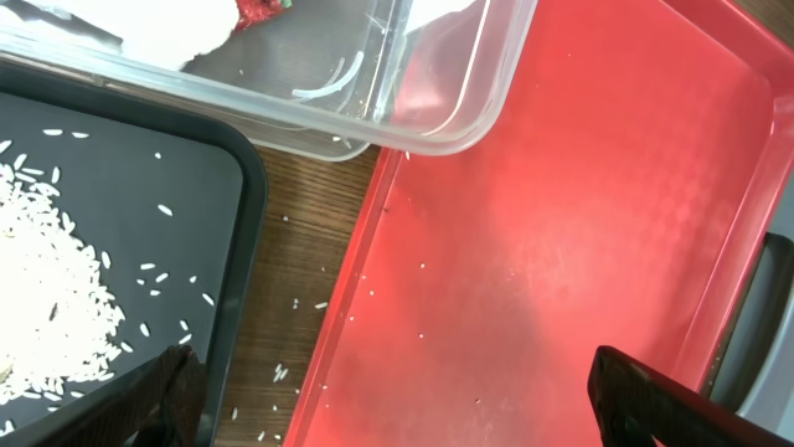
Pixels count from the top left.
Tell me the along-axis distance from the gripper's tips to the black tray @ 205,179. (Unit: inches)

3.9

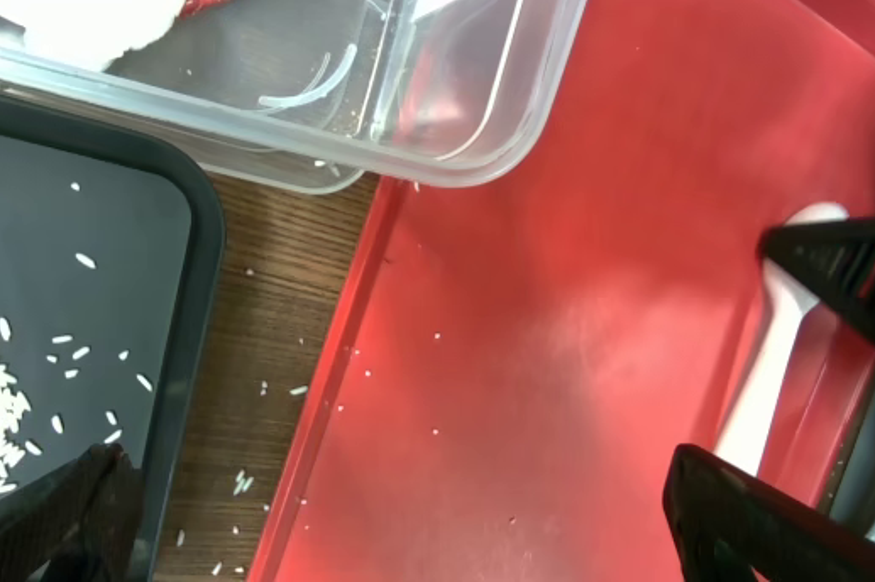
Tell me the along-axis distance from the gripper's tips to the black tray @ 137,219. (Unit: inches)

3.9

